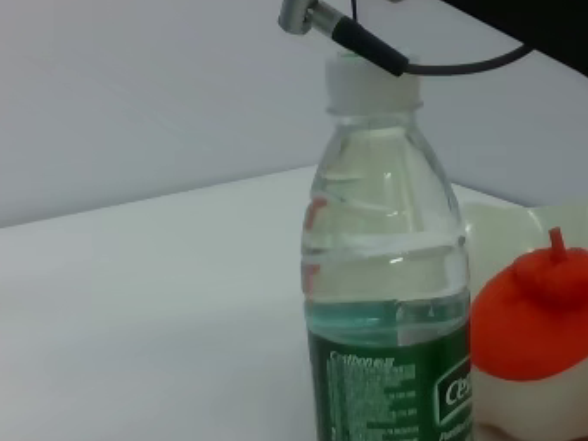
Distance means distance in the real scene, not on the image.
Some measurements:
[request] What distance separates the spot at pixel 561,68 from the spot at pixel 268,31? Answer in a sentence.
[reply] The distance is about 28.4 cm.
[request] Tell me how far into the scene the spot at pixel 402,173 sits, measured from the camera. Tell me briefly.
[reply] Maybe 35.0 cm.
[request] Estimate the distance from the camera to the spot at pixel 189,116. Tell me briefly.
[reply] Roughly 89.3 cm from the viewpoint.
